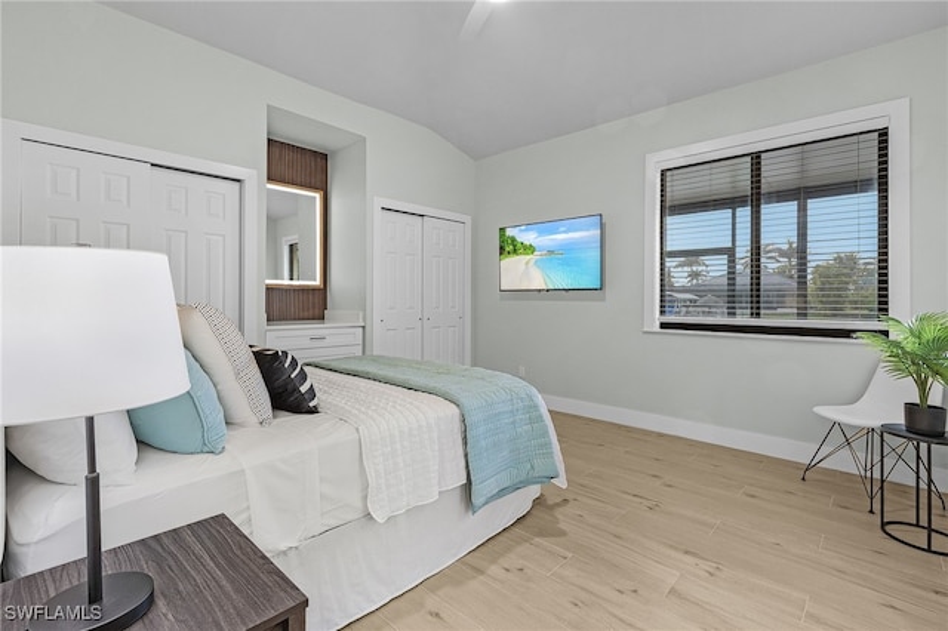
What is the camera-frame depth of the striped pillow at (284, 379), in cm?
187.0
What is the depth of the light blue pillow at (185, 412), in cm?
137.5
